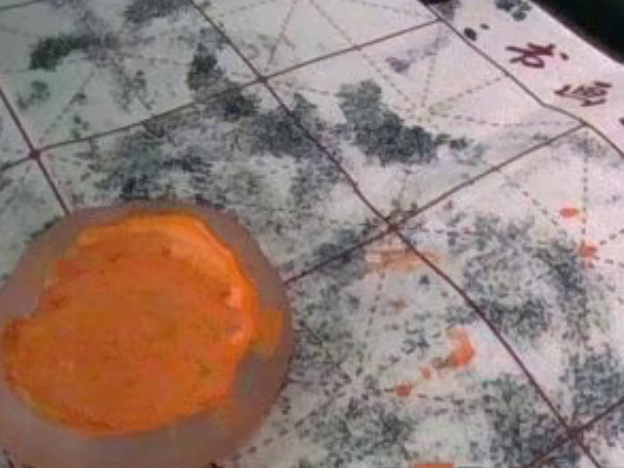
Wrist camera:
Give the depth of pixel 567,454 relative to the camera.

About 253 mm

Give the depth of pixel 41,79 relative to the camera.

About 360 mm

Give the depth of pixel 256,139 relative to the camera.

About 343 mm

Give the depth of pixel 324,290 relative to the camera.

About 294 mm

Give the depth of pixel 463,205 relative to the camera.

About 315 mm

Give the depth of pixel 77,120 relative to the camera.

About 345 mm

